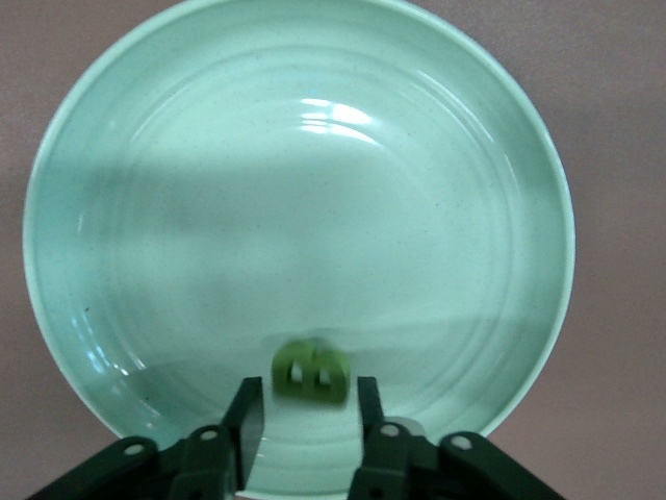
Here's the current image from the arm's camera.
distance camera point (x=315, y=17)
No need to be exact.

Somewhere near 13 centimeters.

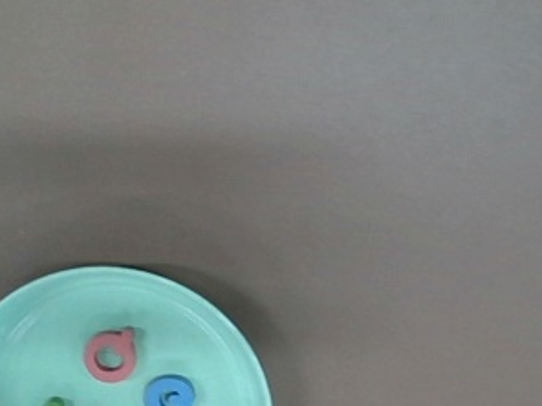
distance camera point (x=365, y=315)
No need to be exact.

Somewhere near 44 centimeters.

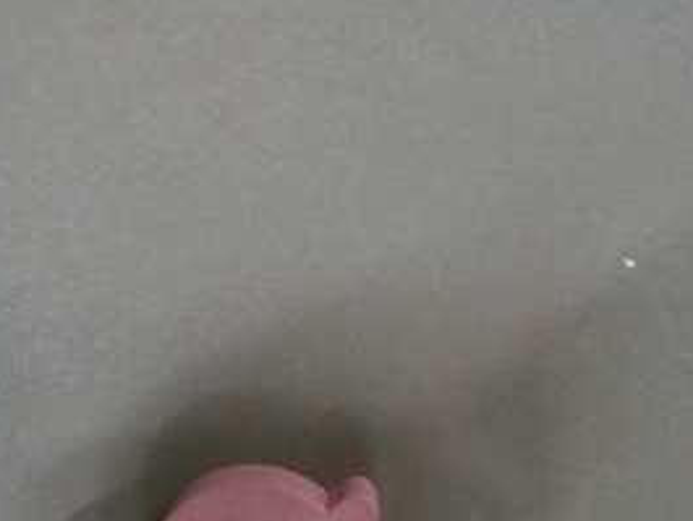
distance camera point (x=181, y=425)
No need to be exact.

Somewhere near 16 centimeters.

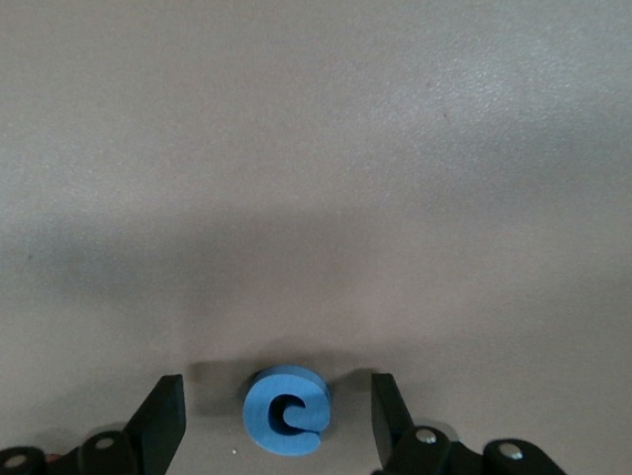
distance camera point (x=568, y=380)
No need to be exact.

Somewhere near 16 centimeters.

